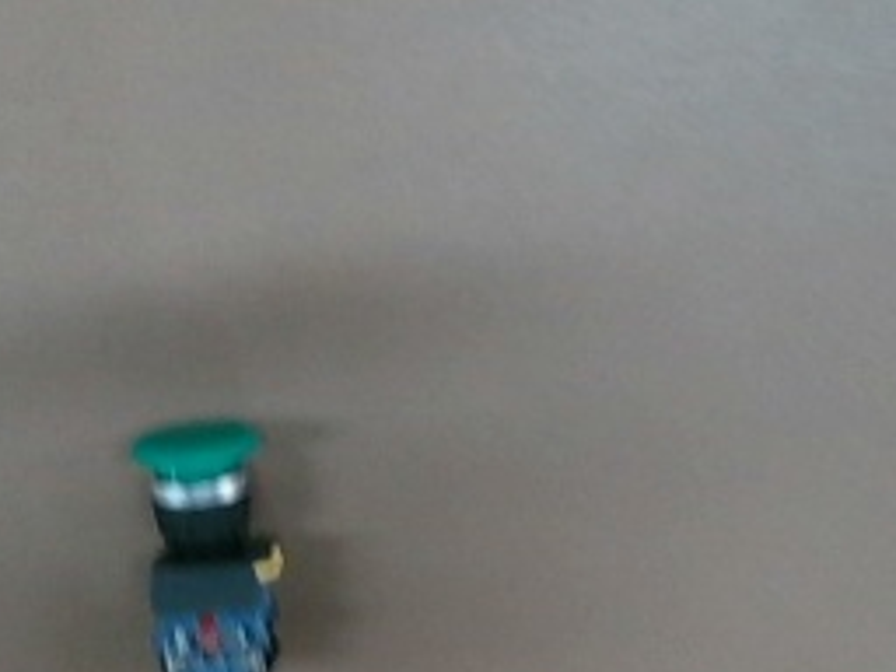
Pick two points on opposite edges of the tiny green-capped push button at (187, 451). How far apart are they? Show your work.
True span: about 3.7 cm
Endpoints: (134, 451), (253, 451)
Apparent span = 253 - 134 = 119 px
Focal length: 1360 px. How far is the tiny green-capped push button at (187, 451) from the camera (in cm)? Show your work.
Depth = focal length * true span / apparent span = 1360 * 3.7 / 119 = 42.3 cm
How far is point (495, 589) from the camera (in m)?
0.422
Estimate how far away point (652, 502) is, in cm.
41.2
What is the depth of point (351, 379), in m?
0.412
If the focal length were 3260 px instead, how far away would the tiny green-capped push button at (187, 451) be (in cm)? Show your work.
Depth = focal length * true span / apparent span = 3260 * 3.7 / 119 = 101.4 cm
